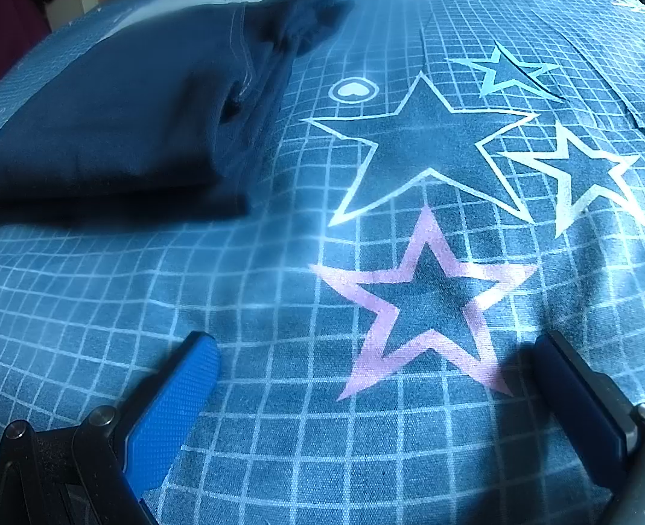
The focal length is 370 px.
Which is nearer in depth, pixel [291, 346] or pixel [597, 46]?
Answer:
pixel [291, 346]
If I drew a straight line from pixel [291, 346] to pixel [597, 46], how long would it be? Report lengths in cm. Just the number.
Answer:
31.3
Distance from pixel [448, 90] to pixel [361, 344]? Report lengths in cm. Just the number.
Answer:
15.1
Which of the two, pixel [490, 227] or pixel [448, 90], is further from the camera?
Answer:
pixel [448, 90]
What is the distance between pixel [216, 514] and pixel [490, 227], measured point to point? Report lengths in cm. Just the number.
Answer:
13.4
